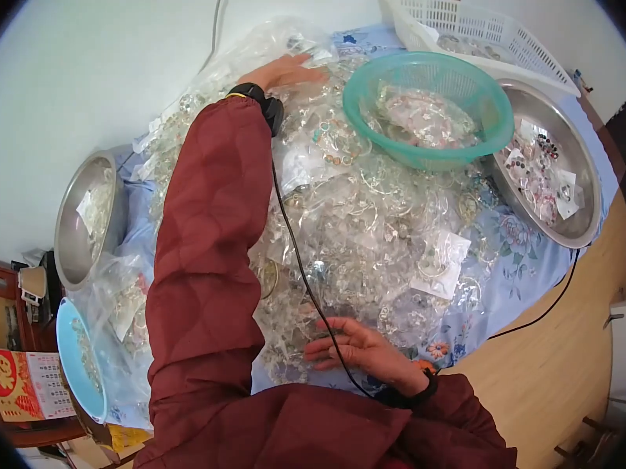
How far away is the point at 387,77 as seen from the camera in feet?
1.04

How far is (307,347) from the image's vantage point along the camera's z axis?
1.023 feet

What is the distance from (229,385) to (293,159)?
26.0 cm

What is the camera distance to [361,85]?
12.03 inches

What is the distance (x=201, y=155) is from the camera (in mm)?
194

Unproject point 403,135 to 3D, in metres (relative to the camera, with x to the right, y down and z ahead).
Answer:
(0.135, -0.149, 0.320)

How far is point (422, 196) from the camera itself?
12.24 inches

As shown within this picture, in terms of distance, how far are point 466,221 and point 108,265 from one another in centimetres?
64.4

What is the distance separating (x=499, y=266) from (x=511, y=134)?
0.750 feet

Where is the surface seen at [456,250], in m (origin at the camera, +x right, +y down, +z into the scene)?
(0.215, 0.025, 0.313)

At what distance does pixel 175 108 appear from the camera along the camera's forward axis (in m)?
0.50

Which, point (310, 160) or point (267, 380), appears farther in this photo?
point (267, 380)

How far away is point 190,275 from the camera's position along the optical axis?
0.559ft

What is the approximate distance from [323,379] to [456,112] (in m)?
0.47

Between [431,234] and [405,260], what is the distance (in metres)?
0.05

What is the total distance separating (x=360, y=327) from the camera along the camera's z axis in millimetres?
296

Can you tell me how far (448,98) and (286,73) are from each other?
0.27 metres

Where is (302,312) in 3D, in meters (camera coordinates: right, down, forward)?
(-0.015, 0.112, 0.331)

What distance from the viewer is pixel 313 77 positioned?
0.33 meters
